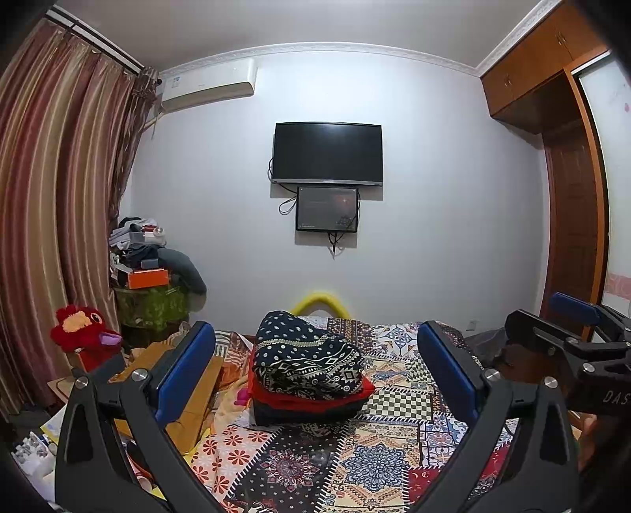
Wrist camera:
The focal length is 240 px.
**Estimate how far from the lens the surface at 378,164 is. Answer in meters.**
Roughly 1.48 m

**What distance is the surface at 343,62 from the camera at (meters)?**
Roughly 1.43 m

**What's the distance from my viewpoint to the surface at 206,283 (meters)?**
Roughly 1.68 m

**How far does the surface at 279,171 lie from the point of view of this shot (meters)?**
Roughly 1.50 m

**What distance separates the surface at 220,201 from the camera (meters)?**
Roughly 1.60 m

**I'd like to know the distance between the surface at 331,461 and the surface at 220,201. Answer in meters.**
Roughly 1.64 m

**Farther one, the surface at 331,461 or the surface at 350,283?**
The surface at 350,283

